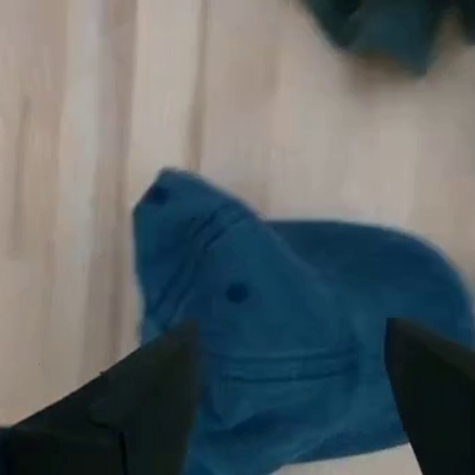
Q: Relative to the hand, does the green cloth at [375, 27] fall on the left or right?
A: right
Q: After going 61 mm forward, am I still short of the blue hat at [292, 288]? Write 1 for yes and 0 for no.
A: 1
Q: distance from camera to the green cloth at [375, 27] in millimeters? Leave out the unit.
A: 259
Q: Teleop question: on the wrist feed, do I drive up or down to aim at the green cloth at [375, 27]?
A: up
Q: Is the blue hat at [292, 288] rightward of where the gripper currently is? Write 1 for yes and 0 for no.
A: 1
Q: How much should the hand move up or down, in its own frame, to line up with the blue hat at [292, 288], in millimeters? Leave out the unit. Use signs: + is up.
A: -41
